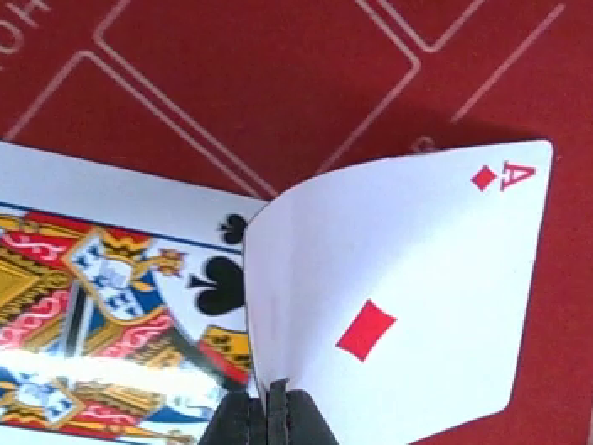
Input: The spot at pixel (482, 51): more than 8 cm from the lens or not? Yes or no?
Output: Yes.
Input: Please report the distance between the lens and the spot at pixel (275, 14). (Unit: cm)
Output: The photo places the spot at pixel (275, 14) at a depth of 11.0 cm.
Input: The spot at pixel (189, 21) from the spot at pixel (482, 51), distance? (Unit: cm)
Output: In the real scene, the spot at pixel (189, 21) and the spot at pixel (482, 51) are separated by 5.3 cm, point to point.
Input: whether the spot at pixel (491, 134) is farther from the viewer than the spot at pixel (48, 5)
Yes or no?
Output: Yes.
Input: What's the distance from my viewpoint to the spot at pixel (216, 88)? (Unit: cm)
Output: Relative to the camera, the spot at pixel (216, 88) sits at a depth of 11.2 cm.
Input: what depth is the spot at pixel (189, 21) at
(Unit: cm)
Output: From the viewpoint of this photo, the spot at pixel (189, 21) is 10.7 cm away.
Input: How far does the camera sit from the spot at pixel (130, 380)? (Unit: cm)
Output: From the viewpoint of this photo, the spot at pixel (130, 380) is 12.2 cm away.
